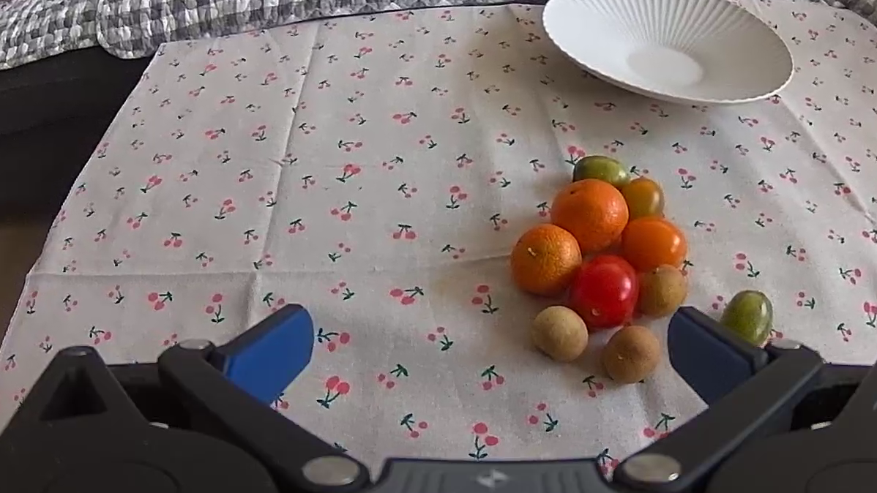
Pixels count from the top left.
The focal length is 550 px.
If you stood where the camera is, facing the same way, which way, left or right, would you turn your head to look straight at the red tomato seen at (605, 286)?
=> right
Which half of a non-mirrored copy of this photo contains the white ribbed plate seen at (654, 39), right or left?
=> right
